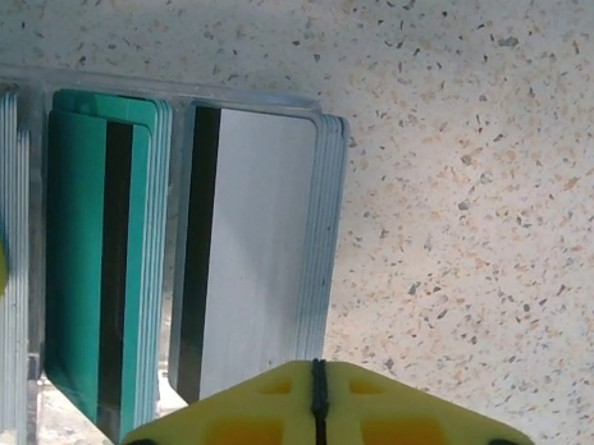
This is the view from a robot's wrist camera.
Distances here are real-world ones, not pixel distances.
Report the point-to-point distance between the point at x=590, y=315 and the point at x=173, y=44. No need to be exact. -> ~19 centimetres
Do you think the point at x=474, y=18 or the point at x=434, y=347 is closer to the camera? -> the point at x=474, y=18
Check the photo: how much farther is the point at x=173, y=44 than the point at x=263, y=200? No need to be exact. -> ~5 centimetres
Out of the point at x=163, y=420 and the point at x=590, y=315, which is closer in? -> the point at x=163, y=420
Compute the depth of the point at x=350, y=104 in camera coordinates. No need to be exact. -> ~17 centimetres
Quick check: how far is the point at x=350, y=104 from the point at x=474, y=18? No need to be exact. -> ~5 centimetres
